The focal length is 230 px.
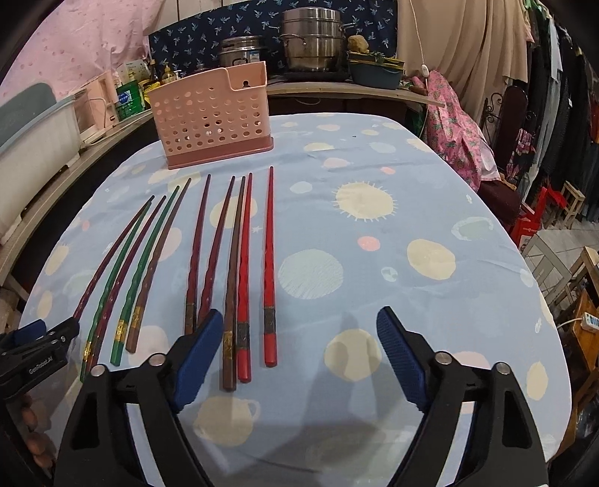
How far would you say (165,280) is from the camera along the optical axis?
0.177 meters

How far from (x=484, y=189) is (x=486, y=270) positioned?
918 millimetres

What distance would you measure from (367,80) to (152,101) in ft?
2.623

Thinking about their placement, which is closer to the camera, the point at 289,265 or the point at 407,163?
the point at 289,265

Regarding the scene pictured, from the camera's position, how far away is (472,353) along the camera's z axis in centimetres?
11.8

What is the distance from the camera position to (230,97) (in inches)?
10.41

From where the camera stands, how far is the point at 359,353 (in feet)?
0.432

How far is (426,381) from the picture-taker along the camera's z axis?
0.061 m

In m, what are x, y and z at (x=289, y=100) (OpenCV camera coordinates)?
(-0.045, -0.564, 0.736)

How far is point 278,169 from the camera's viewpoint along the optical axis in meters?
0.286

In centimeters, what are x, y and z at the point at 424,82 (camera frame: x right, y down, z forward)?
(65.8, -90.3, 85.5)

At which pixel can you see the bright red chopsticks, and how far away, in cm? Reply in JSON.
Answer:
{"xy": [268, 270], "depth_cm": 17.6}

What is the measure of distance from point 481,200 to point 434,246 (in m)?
0.142

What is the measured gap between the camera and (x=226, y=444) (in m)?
0.095

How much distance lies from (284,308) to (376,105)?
923mm

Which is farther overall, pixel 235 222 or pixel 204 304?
pixel 235 222

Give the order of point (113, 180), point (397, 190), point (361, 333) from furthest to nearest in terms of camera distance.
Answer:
1. point (113, 180)
2. point (397, 190)
3. point (361, 333)

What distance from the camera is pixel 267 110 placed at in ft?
0.982
